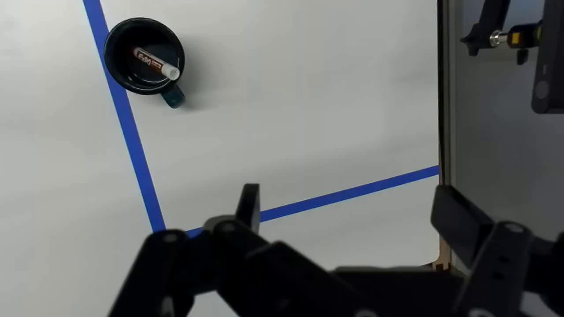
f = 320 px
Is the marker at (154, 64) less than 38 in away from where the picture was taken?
Yep.

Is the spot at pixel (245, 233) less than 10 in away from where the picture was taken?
Yep.

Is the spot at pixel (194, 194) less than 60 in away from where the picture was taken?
Yep.

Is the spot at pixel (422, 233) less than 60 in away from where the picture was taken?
Yep.

